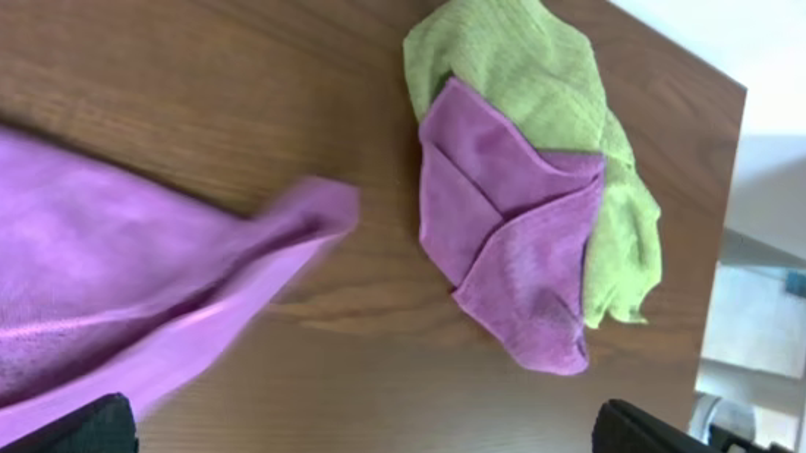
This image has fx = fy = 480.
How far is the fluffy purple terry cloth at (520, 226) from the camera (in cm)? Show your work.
Real span ~ 14.2 cm
Edges: (420, 218), (588, 233)
Span in pixels = sqrt((588 - 420)**2 + (233 - 218)**2) = 169 px
Distance = focal length * real span / span in pixels = 480 * 14.2 / 169 = 40.3 cm
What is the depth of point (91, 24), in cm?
27.9
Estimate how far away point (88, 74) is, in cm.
28.0
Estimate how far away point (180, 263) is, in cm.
30.7
